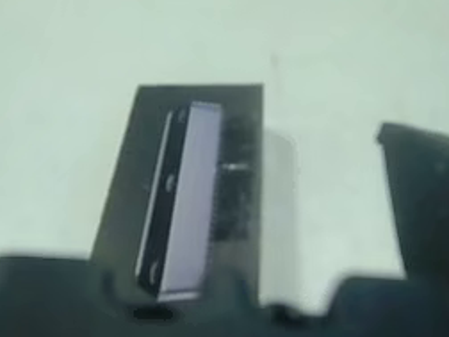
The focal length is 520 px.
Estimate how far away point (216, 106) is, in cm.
21.7
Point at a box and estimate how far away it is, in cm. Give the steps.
Pixel: (184, 148)
Edge pixels: (109, 193), (260, 196)
Size in the image = sqrt((260 - 109)^2 + (196 - 193)^2) = 151 px
Physical size: about 5.6 cm
Depth = focal length * physical size / size in the image = 520 * 5.6 / 151 = 19.3 cm
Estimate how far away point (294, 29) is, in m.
0.279
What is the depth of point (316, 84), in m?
0.248
